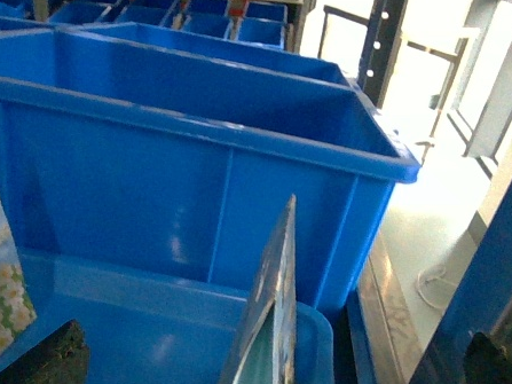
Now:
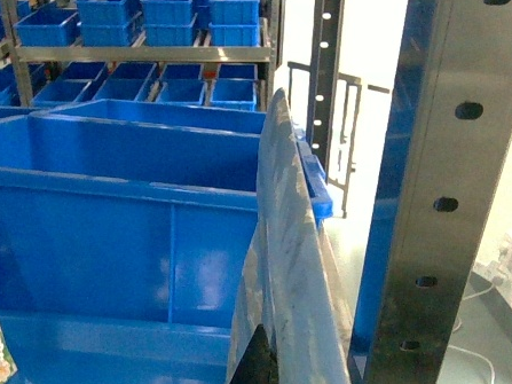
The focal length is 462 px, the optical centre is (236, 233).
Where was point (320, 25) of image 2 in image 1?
out of view
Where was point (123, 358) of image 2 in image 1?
[153, 315]
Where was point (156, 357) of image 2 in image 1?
[191, 317]
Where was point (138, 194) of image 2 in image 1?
[192, 131]
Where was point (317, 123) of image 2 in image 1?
[370, 73]
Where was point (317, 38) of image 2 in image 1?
out of view
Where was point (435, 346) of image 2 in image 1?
out of view
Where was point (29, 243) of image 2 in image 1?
[57, 176]
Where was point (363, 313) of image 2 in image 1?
[467, 303]
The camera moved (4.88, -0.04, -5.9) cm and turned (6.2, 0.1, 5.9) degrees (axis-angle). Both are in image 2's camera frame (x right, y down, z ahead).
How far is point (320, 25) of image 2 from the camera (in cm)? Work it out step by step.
Match in image 1: out of view, so can't triangulate
Depth ≈ 81.4 cm
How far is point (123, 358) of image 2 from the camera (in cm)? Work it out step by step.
Match in image 1: (153, 315)
Lens distortion: small
Corrected for the turn = (153, 315) rotated by (-6.2, -0.1, -5.9) degrees = (162, 376)
Disparity in x = 162 - 123 = 39 px
Pixels from centre = 162 - 236 = -74 px
Depth = (focal length * move right - pixels from centre * move ahead) / disparity = (462 * 4.88 - (-74) * (-5.9)) / 39 = (2254.56 - 436.6) / 39 = 1817.96 / 39 = 46.6 cm
